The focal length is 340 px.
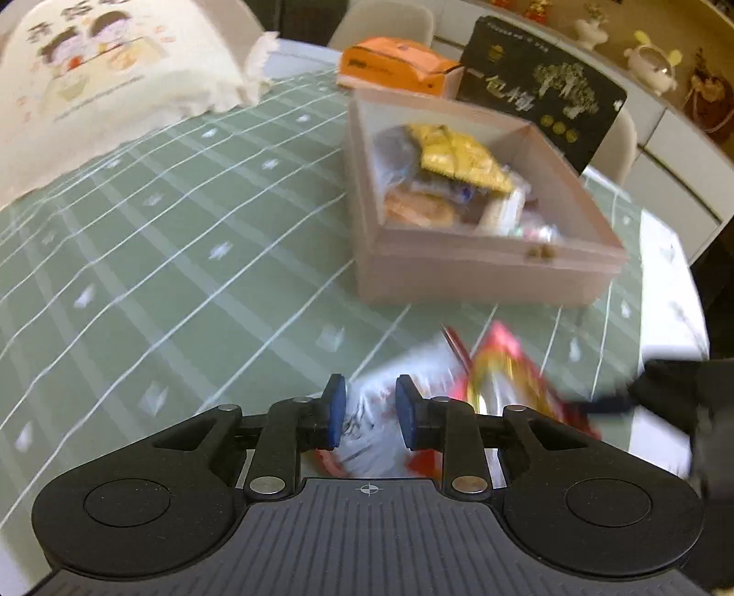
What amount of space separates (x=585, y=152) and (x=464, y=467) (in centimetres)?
45.6

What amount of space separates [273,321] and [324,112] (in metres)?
0.285

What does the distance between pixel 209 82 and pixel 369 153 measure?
0.286 metres

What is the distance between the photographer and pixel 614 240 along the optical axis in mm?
211

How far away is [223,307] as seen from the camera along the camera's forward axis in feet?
0.643

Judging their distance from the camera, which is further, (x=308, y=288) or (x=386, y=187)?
(x=386, y=187)

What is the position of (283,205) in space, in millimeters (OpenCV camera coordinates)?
(-64, -76, 254)

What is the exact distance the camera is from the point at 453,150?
0.252m

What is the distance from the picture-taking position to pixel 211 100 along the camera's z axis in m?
0.328

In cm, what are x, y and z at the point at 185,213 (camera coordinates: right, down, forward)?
(-14.1, -7.0, 23.5)

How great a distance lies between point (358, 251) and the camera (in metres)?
0.213

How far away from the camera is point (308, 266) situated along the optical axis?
0.223 m

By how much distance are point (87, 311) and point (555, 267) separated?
311 mm

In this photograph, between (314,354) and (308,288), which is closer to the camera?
(314,354)

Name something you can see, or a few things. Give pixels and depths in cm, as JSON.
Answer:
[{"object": "white packet", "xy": [380, 404], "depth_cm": 17.0}, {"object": "green checked tablecloth", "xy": [193, 239], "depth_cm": 22.2}]

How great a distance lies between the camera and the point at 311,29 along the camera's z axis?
119.6cm

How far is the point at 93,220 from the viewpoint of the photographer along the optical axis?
0.217 metres

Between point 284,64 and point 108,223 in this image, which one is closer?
point 108,223
